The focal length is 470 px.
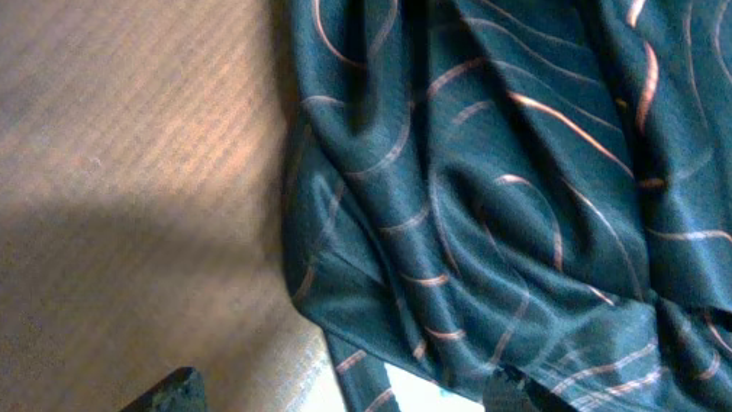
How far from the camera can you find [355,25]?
0.14 metres

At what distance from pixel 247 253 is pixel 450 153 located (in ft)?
0.22

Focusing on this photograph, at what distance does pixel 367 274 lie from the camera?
13.1 centimetres

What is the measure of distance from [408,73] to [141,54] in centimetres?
8.1

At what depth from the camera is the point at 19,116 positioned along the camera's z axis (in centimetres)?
12.8

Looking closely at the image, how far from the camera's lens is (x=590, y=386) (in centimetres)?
13.8

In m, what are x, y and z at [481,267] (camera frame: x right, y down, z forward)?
(0.031, 0.016, 0.126)

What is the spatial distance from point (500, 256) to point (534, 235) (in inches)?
0.41

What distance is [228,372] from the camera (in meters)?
0.13

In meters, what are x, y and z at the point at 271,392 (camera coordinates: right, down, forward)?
(-0.027, 0.054, 0.134)

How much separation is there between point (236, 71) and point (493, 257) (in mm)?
98

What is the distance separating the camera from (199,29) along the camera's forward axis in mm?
150

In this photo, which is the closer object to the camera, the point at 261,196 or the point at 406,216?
the point at 406,216

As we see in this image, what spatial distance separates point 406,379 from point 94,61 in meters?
0.13

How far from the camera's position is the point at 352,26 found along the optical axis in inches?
5.61

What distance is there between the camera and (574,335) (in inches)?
5.33

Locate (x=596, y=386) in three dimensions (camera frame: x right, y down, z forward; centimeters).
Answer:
(6.8, 5.3, 13.9)

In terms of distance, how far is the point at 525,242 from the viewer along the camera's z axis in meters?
0.13

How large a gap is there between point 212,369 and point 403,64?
0.333 feet
